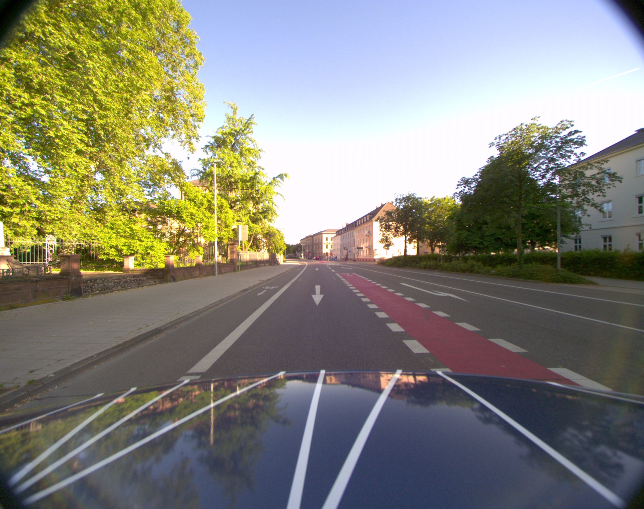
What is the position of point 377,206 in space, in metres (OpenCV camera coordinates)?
(17.40, -16.30, 72.65)

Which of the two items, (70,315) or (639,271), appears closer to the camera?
(70,315)

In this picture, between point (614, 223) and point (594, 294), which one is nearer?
point (594, 294)

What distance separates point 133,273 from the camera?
1226 centimetres

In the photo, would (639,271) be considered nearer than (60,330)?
No

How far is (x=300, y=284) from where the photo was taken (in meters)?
13.2

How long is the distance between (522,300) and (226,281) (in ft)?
47.5

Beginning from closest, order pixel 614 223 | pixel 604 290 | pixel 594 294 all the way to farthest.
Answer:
pixel 594 294, pixel 604 290, pixel 614 223

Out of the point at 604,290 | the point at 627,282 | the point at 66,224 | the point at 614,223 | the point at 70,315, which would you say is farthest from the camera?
the point at 614,223

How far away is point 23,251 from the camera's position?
57.9 ft

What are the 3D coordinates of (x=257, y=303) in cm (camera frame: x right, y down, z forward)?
(-238, 167, 818)

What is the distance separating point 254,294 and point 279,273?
11241 millimetres

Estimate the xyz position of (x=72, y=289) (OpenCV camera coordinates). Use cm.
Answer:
(-827, 106, 746)

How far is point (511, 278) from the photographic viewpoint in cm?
1469

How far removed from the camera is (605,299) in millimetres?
8340

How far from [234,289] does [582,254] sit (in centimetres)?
2314

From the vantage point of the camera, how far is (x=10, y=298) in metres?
6.00

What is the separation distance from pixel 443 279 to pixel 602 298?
6.72 m

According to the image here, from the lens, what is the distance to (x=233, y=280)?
14548 millimetres

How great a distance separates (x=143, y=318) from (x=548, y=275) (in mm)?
19073

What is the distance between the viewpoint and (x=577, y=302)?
765 cm

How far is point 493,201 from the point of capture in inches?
602

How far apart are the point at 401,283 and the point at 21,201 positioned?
24.6 metres
